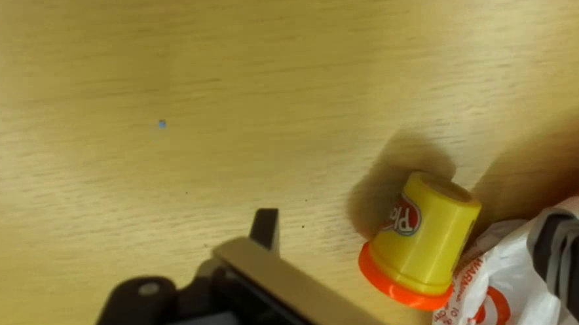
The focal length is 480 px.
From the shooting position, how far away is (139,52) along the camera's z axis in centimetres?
21.7

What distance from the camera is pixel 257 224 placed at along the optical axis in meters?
0.141

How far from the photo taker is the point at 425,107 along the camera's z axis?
0.231 metres

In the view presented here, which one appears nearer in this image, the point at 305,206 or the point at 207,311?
the point at 207,311

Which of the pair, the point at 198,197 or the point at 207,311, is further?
the point at 198,197

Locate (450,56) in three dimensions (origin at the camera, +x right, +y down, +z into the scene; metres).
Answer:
(0.075, -0.049, 0.219)

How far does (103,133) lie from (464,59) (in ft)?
0.574

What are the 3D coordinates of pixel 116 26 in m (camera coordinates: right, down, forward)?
(-0.074, -0.059, 0.212)

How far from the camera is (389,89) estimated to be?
8.92 inches

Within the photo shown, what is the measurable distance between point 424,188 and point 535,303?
3.16 inches

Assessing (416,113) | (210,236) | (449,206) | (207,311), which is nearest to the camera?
(207,311)

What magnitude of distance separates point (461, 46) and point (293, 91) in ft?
0.265

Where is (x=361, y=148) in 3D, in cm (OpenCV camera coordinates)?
(3.7, -0.7, 24.2)

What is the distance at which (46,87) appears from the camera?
0.226 meters

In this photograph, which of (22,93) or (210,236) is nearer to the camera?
(22,93)

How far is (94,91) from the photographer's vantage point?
0.743ft

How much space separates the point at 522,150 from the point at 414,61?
79 millimetres

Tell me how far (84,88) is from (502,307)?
228 millimetres

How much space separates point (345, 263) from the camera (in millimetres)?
280

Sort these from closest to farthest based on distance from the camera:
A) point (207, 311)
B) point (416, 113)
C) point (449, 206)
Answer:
point (207, 311)
point (449, 206)
point (416, 113)

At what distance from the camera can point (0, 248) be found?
0.890 feet

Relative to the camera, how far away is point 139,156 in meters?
0.243

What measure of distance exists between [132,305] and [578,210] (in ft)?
0.686
